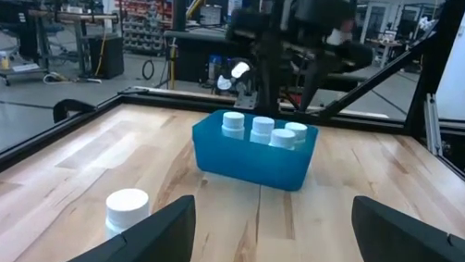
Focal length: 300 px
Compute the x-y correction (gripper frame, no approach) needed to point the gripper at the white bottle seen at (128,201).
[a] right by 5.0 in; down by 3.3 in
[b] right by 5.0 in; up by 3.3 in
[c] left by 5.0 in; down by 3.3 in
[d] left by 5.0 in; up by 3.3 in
c
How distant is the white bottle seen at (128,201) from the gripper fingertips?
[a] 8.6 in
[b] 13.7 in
a
